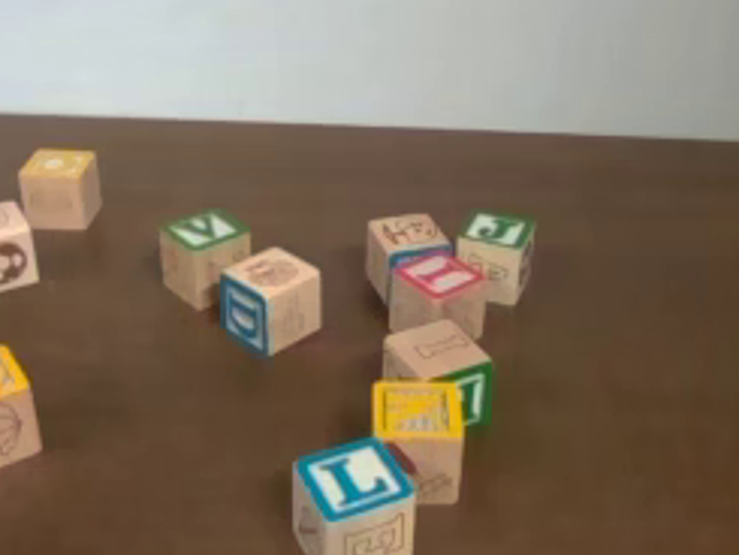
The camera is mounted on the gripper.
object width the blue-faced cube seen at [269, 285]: 2 inches
